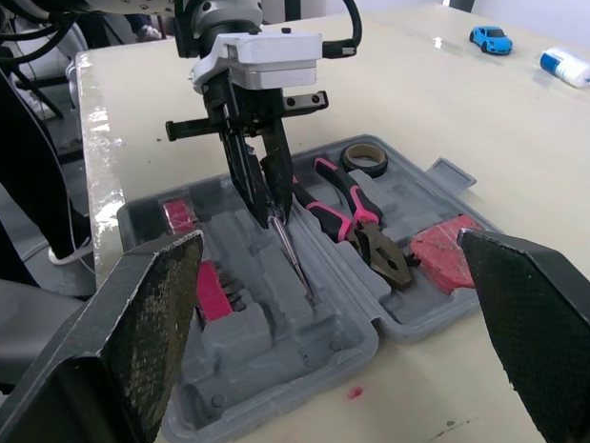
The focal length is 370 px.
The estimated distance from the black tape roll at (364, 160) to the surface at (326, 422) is 0.234 m.
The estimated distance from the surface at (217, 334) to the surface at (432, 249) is 0.150 m.
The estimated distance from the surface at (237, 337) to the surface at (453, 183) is 0.209 m.
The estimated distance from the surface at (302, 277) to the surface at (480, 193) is 0.195 m.
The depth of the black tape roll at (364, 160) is 0.354 m.
